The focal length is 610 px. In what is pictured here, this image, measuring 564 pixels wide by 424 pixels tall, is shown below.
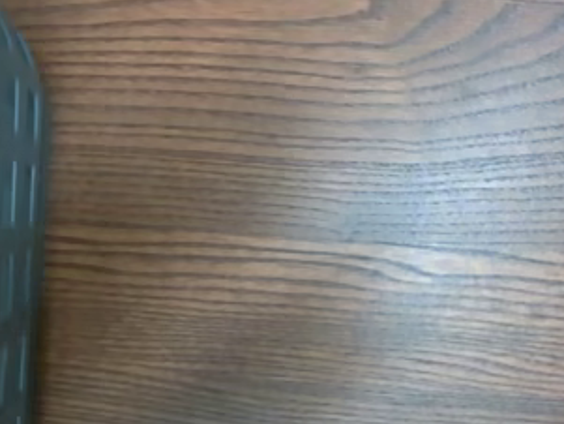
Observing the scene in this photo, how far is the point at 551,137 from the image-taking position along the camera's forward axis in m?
0.299

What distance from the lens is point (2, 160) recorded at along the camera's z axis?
0.245 m

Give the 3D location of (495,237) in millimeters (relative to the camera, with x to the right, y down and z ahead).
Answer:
(105, 13, 299)

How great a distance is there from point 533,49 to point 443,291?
126mm

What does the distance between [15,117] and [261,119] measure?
0.112 meters

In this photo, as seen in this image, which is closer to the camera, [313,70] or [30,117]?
[30,117]

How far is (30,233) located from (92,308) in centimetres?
5.0

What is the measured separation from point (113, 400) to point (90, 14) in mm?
195

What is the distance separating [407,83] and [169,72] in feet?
0.386

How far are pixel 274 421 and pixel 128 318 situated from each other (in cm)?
9.1

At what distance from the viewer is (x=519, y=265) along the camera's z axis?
0.979 feet

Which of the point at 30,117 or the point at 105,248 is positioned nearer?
the point at 30,117

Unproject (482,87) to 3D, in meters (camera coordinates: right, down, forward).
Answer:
(0.098, -0.060, 0.302)

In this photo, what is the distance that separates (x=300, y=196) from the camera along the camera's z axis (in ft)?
0.999

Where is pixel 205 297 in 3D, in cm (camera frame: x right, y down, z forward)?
(-3.9, 4.3, 30.6)

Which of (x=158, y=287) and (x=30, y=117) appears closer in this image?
(x=30, y=117)

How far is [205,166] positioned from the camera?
0.307 metres

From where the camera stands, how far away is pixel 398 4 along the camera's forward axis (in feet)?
1.000

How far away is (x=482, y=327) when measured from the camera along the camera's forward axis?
0.299 m

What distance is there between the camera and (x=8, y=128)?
24.9 centimetres

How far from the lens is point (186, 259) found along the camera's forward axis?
307 millimetres
